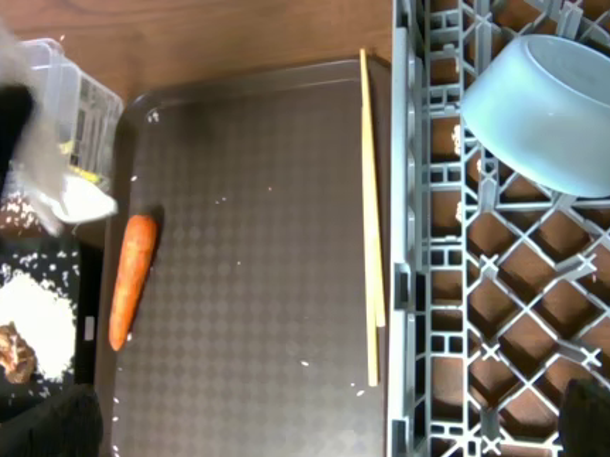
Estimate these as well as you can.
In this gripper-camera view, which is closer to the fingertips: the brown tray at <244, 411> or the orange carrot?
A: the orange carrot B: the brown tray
B
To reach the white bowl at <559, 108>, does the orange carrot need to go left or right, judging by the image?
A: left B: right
B
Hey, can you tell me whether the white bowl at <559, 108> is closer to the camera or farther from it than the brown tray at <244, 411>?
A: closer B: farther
A
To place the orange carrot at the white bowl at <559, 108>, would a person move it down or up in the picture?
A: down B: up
B
